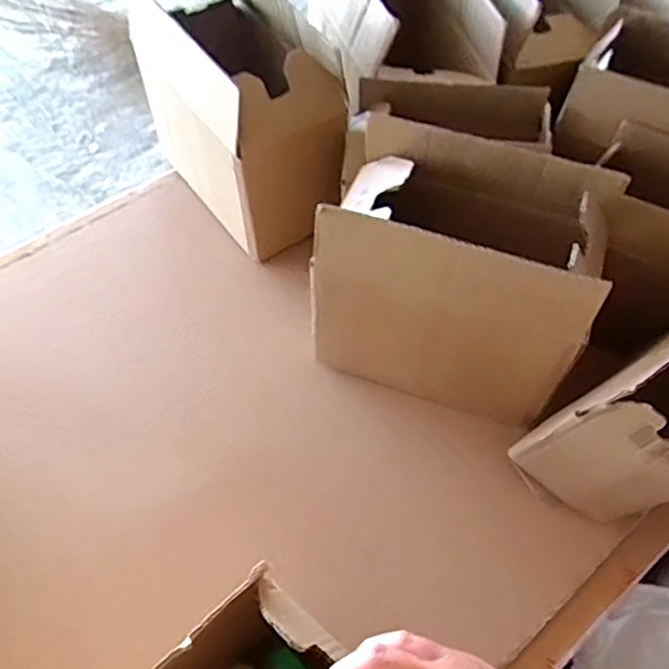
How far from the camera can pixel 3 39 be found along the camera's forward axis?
2274 mm

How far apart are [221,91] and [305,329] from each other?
9.58 inches

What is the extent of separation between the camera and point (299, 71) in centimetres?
62.1

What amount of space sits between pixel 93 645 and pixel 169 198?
0.495 meters

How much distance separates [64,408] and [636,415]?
1.782ft

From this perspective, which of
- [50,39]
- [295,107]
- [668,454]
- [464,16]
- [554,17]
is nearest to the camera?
[668,454]

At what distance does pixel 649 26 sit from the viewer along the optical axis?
0.661 m

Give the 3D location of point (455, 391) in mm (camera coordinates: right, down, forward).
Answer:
(117, 55, 607)

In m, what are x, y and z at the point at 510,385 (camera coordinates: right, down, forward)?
(0.159, 0.047, 0.569)

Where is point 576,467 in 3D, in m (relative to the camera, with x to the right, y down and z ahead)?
(0.199, 0.109, 0.514)

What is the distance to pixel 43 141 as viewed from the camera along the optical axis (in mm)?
1996

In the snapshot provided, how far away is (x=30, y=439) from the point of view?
647 mm

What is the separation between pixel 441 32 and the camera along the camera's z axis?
30.41 inches

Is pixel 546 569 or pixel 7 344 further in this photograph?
pixel 7 344

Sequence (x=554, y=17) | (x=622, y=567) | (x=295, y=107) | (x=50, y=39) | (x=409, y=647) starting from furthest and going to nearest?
(x=50, y=39)
(x=554, y=17)
(x=295, y=107)
(x=622, y=567)
(x=409, y=647)

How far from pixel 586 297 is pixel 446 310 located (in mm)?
115

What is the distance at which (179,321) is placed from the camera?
0.706 metres

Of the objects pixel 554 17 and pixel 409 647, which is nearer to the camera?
pixel 409 647

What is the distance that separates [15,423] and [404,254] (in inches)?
17.21

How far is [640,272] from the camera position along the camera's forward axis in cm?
58.9

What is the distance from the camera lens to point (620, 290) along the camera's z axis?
619 millimetres

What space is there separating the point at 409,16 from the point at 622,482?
643 millimetres

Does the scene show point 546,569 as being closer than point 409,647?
No
